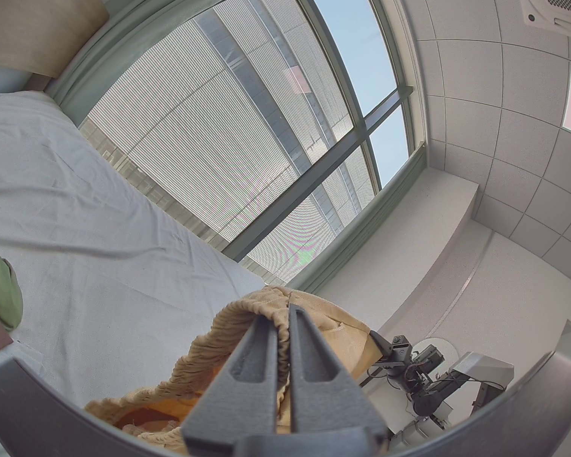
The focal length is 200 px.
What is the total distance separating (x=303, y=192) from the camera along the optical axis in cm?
154.2

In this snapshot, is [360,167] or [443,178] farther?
[443,178]

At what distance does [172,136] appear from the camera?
951mm

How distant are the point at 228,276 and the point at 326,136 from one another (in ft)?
4.455

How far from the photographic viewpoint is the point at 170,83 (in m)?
0.789

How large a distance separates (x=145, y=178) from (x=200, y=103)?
55.4 centimetres

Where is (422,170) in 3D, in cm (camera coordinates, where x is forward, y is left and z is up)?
(234.7, -194.9, 77.6)

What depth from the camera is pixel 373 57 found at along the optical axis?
1378 millimetres

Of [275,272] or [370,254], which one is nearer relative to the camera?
[275,272]

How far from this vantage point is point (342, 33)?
1.121 meters

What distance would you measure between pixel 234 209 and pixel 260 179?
0.967 ft

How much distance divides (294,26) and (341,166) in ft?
4.006

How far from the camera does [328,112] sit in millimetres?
1448

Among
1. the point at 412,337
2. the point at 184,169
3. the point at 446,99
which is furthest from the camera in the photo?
the point at 412,337

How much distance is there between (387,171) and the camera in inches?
86.15

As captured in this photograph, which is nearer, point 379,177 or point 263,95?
point 263,95

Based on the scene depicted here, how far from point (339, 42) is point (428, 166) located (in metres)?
2.112

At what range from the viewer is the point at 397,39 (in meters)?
1.287

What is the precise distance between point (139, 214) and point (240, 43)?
1.144 m

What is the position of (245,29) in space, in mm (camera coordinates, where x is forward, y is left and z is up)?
(821, 240, 1215)

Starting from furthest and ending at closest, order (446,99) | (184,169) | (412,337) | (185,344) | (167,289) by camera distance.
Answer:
1. (412,337)
2. (446,99)
3. (184,169)
4. (167,289)
5. (185,344)

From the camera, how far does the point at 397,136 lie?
2.028 meters

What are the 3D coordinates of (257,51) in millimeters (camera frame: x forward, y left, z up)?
(933, 173, 1116)
